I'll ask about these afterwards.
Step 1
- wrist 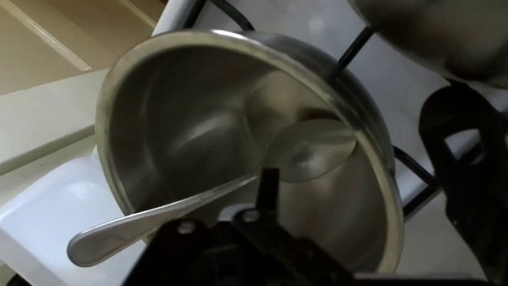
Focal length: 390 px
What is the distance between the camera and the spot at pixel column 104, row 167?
237 millimetres

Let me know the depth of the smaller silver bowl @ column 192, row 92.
253 millimetres

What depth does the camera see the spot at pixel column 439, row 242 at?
291 millimetres

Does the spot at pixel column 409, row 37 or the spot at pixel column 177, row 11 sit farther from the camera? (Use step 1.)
The spot at pixel column 177, row 11

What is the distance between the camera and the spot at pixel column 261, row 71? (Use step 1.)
252 millimetres

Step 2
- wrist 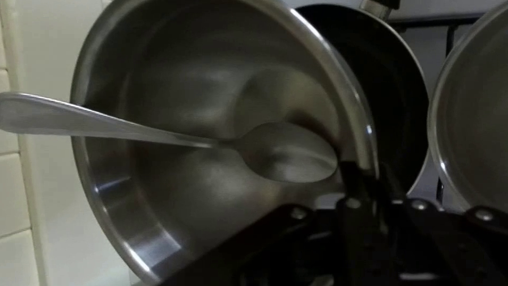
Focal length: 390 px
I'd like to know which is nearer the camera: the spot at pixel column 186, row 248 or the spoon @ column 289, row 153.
The spoon @ column 289, row 153

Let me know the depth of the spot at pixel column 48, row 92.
438 millimetres

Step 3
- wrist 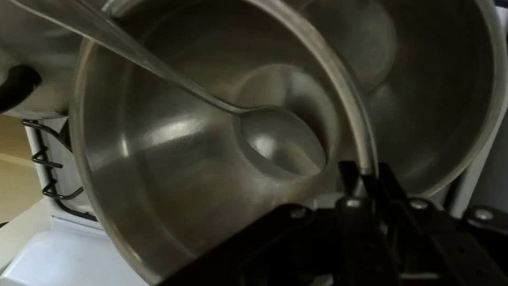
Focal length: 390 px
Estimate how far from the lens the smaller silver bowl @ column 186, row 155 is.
264 millimetres

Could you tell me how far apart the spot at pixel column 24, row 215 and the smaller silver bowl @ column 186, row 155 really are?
718 millimetres

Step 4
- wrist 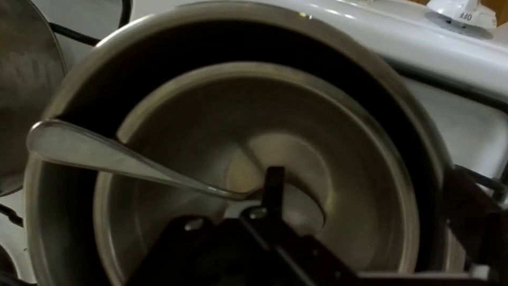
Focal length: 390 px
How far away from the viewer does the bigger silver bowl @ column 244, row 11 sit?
152 millimetres

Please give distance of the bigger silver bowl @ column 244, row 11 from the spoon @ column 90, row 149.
85 millimetres

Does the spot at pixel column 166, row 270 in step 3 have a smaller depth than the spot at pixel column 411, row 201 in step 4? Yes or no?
No

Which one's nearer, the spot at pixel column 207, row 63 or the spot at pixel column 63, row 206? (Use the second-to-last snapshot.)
The spot at pixel column 207, row 63

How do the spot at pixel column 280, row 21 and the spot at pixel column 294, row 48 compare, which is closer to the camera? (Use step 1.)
The spot at pixel column 294, row 48

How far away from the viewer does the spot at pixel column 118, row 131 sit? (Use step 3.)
251 millimetres

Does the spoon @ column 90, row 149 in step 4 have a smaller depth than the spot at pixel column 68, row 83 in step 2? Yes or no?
Yes

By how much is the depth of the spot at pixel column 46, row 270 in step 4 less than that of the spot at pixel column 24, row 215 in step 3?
648 millimetres

